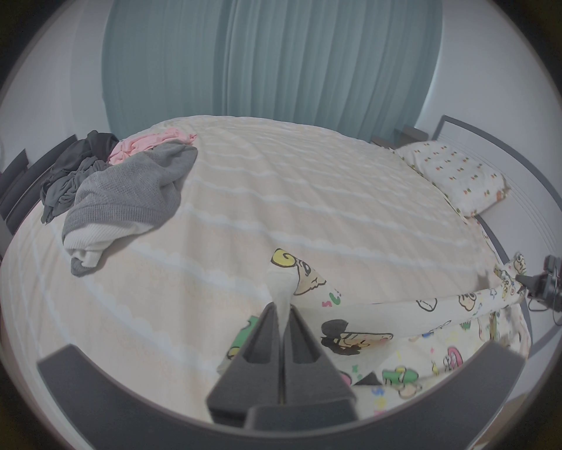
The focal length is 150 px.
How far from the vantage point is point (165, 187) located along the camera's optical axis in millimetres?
201

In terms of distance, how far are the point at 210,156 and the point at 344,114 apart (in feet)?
4.125

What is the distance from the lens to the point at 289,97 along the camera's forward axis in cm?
98.7

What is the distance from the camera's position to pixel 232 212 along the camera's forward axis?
0.687 feet

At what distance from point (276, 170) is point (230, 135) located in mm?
314

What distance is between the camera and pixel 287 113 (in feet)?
3.565

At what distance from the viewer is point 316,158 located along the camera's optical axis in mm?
429

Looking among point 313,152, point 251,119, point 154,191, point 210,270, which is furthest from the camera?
point 251,119

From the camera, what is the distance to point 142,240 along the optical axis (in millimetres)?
157

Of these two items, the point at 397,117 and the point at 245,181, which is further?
the point at 397,117

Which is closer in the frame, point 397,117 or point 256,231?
point 256,231

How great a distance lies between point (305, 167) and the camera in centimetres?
35.8

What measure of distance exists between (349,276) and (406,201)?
0.331 meters

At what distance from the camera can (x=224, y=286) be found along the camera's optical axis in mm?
136

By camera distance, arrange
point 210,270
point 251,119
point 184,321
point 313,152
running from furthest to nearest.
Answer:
point 251,119 → point 313,152 → point 210,270 → point 184,321

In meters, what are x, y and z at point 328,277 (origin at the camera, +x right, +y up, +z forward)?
(0.054, -0.058, 0.159)

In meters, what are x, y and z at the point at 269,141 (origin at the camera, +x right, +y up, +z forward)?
(-0.038, 0.291, 0.491)

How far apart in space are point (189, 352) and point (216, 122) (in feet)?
3.186

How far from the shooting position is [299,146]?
49.7cm

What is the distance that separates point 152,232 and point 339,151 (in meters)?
0.624

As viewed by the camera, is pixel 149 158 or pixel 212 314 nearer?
pixel 212 314

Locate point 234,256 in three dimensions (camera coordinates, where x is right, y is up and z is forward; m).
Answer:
(-0.050, -0.034, 0.161)

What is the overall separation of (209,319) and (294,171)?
312 mm
